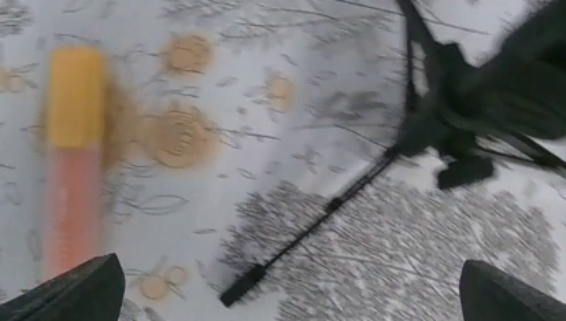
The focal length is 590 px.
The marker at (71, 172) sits 25 cm from the camera.
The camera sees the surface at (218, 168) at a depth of 27 cm.
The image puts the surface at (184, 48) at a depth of 28 cm.
